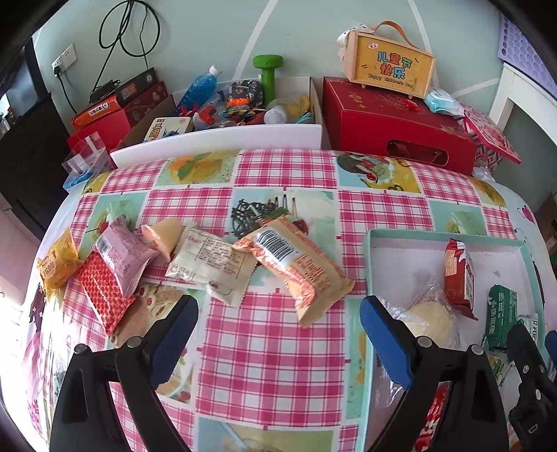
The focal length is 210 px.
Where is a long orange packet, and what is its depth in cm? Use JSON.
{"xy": [296, 268], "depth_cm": 16.2}
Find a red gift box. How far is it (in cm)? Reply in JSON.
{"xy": [397, 125], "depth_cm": 29.6}
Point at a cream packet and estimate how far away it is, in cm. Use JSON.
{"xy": [212, 264], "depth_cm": 19.0}
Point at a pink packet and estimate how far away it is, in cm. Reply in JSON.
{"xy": [122, 254], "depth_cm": 18.1}
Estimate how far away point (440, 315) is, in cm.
12.4
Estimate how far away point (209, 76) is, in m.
0.385
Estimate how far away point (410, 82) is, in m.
0.323
